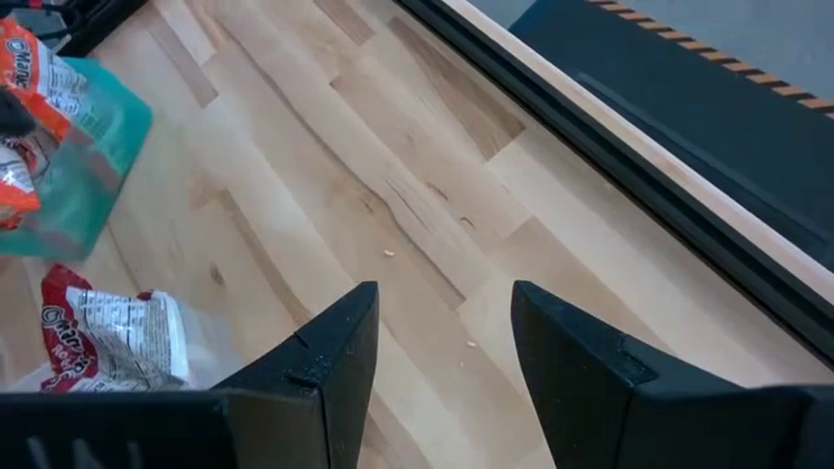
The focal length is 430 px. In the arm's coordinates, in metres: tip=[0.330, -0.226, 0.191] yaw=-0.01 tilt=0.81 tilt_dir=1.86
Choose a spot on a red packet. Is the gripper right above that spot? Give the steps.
Red packet: at (106, 340)
Going straight down, the gripper lands at: (516, 370)
Error right in the image: about -0.231 m
Error up in the image: about 0.012 m
Image right, in the arm's axes = (cos(yaw), sin(yaw)) = (cos(-0.01), sin(-0.01)) = (1.000, -0.010)
Image up, in the arm's axes = (-sin(yaw), cos(yaw)) = (0.010, 1.000)
Move = error right * image right + error up * image up = -0.231 * (1.000, -0.010) + 0.012 * (0.010, 1.000) = (-0.231, 0.014) m
Target = tip + move = (0.330, -0.226) + (-0.231, 0.014) = (0.099, -0.212) m
Distance to move = sqrt((-0.231)^2 + 0.014^2) = 0.231 m
Lined up (within 0.02 m)? 0.231 >= 0.02, so no
